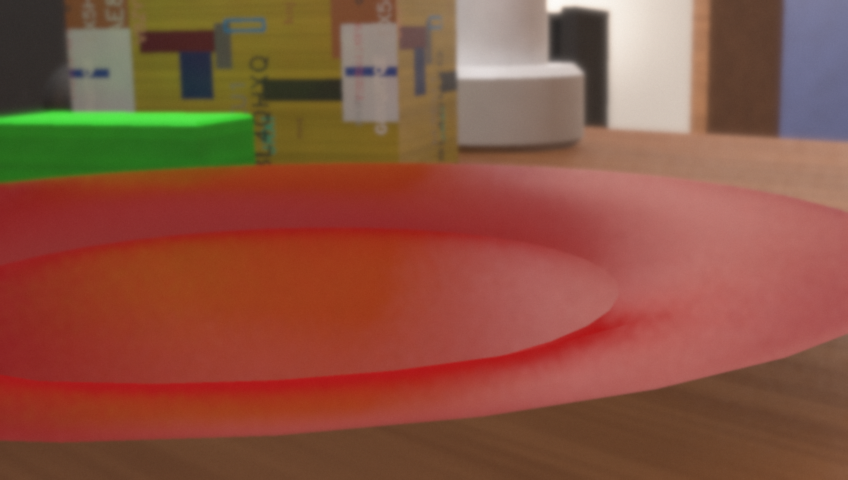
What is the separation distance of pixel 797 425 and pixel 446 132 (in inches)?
11.11

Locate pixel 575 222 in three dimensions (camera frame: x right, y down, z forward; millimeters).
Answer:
(34, -4, 255)

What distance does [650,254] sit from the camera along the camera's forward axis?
0.22 metres

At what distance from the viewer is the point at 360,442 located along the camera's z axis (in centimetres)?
14.3

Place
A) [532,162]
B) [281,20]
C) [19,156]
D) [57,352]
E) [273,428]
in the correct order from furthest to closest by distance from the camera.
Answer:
1. [532,162]
2. [281,20]
3. [19,156]
4. [57,352]
5. [273,428]

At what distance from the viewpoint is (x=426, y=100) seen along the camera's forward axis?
39.5cm

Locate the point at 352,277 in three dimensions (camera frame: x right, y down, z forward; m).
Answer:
(-0.014, 0.007, 0.221)

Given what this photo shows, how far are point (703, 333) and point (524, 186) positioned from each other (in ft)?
0.47

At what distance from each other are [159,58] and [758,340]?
294mm

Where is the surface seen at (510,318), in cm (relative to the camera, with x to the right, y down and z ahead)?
(1.4, 1.3, 18.7)

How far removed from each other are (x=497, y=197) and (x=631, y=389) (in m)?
0.17

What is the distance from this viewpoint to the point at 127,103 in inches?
15.60

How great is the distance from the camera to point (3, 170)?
0.35 metres

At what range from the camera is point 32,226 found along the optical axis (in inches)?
10.23

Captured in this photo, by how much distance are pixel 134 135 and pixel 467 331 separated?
18.2cm

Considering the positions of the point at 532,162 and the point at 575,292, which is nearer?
the point at 575,292

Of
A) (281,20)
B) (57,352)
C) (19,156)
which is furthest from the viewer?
(281,20)

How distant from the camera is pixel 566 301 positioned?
198 mm

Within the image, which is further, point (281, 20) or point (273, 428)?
point (281, 20)

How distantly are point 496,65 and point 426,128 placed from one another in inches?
3.77

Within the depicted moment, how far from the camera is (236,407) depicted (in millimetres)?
118

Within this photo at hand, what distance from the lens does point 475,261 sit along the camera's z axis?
0.767 ft
